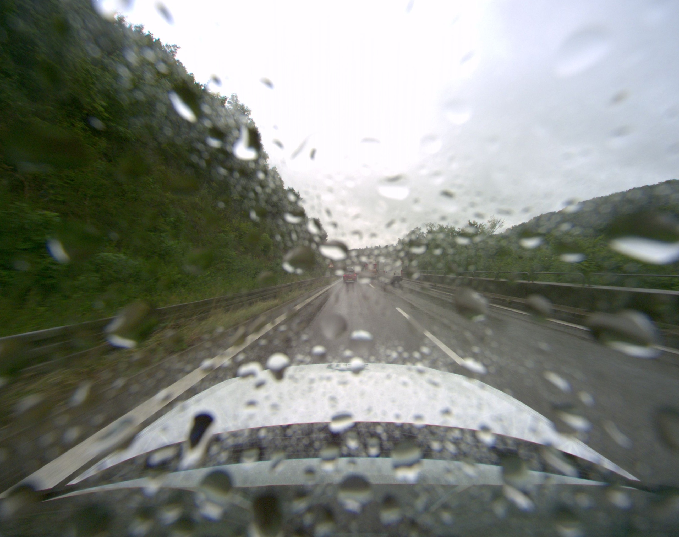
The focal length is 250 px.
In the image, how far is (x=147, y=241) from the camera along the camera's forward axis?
1048 centimetres

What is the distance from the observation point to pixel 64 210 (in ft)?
27.4

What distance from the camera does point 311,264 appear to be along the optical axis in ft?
161

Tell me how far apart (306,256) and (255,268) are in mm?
29218

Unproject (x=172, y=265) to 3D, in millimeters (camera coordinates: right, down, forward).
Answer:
(-7010, -68, 10347)

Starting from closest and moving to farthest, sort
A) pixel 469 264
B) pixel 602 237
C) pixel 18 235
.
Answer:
pixel 18 235, pixel 602 237, pixel 469 264

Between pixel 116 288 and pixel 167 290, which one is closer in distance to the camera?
pixel 116 288

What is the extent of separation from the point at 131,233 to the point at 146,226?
63cm

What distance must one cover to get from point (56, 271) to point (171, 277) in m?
3.42

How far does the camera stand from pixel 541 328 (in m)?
6.26

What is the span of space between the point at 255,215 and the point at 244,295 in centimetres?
2742

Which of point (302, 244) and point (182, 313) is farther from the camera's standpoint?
point (302, 244)

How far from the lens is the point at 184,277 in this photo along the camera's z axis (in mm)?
10452

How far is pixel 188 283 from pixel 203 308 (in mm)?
5082

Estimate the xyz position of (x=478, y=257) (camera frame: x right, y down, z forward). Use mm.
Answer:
(11850, -782, 22351)

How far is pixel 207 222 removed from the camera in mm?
15911

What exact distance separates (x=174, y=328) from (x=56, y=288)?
3991mm

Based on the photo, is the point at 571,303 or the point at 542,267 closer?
the point at 571,303

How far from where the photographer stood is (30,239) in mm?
6137

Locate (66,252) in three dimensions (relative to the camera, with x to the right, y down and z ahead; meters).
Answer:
(-7.09, -0.37, 6.49)

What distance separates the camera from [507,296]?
1169cm

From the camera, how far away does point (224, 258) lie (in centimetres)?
1570

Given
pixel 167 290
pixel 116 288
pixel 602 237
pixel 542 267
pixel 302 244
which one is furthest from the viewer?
pixel 302 244
